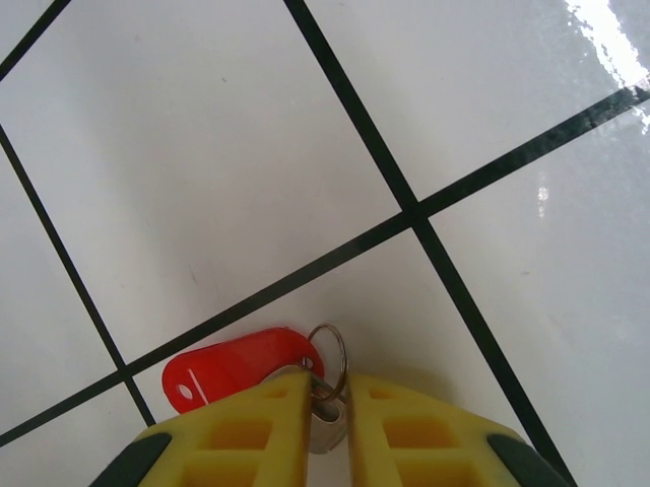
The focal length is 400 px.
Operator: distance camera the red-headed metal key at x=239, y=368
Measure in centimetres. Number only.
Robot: 10.3
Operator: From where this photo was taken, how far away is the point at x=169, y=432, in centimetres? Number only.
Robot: 6.5
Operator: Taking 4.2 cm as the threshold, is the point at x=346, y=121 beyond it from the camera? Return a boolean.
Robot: true
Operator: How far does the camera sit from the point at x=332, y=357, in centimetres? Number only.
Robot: 9.9
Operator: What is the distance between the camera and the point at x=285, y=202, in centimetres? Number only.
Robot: 9.8
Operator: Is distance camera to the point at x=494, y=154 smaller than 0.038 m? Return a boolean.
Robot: false
